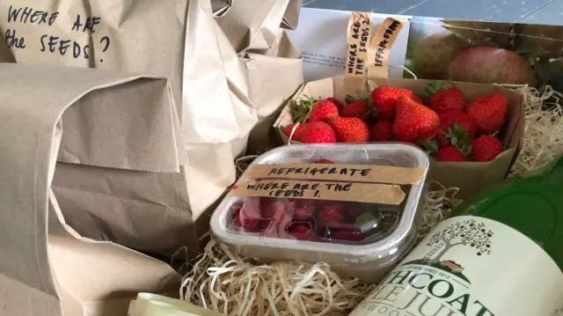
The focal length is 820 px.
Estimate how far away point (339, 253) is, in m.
0.51
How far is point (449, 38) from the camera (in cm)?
69.0
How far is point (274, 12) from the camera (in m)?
0.60
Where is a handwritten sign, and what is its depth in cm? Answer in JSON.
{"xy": [338, 172], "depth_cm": 56.3}
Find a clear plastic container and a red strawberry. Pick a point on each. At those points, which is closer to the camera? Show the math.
Clear plastic container: at (327, 218), depth ~ 53.6 cm
Red strawberry: at (414, 121), depth ~ 63.0 cm
Comparison: 53.6 < 63.0
Closer to the camera: clear plastic container
